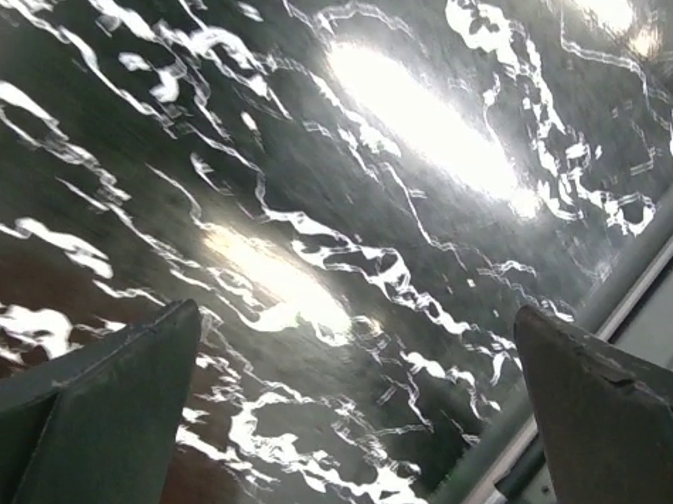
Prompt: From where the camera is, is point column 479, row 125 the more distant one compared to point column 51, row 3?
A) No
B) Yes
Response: B

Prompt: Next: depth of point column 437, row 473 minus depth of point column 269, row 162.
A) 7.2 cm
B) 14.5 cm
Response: A

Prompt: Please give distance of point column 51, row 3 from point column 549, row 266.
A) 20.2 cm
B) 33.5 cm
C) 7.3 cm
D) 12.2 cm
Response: B

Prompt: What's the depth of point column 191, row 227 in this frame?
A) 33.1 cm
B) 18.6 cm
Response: A

